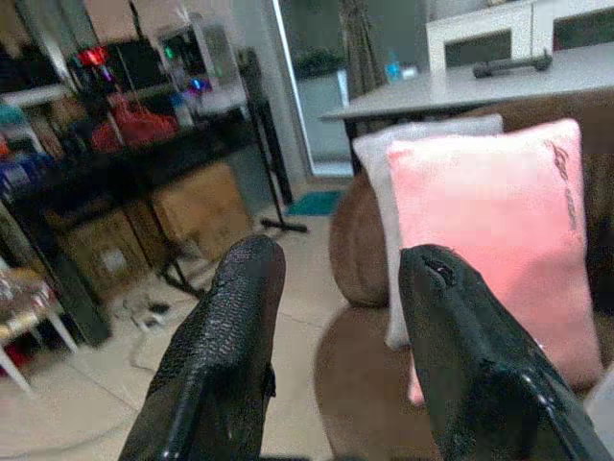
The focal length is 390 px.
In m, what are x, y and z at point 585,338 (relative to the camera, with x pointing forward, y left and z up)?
(0.557, -0.391, -0.154)

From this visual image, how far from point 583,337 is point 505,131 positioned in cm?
42.1

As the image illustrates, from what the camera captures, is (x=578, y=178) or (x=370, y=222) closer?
(x=578, y=178)

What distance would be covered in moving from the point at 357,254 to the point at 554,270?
369 millimetres

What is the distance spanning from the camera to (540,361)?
6.0cm

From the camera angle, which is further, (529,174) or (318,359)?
(318,359)

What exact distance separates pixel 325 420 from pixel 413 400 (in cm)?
16.8

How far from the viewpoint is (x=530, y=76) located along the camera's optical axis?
1.040 meters

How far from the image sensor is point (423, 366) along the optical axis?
8.9 centimetres

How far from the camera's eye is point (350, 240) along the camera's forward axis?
824mm

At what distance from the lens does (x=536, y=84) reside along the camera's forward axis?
36.51 inches

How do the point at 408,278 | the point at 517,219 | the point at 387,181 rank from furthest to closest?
the point at 387,181, the point at 517,219, the point at 408,278

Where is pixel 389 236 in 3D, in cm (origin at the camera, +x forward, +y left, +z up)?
(74.3, -14.8, -1.3)

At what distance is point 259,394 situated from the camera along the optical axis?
0.234 feet

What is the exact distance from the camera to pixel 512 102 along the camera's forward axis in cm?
83.4

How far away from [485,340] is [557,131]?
25.11 inches

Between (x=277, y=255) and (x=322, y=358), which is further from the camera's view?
(x=322, y=358)

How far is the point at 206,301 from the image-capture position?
7.0 cm

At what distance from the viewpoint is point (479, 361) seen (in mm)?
61

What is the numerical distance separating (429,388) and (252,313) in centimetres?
4.4

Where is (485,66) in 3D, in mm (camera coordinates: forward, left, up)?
(1154, -516, 480)

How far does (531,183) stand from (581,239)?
11.0 cm

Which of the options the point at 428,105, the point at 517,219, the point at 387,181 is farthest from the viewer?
the point at 428,105
